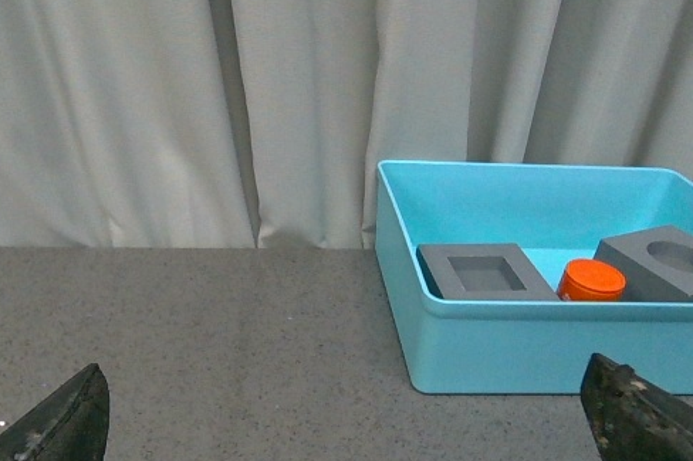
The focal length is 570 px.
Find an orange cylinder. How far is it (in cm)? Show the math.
Pixel: (590, 280)
Edge pixels: (562, 278), (625, 281)
Span in pixels = √((625 − 562)² + (281 − 278)²) = 63 px
Real span ≈ 5.1 cm
Distance from the camera = focal length × real span / span in pixels = 570 × 5.1 / 63 = 46.1 cm
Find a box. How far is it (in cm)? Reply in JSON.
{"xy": [463, 346], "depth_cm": 42.0}
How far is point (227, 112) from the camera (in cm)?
55.2
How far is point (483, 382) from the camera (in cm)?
44.7
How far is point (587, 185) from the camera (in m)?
0.607
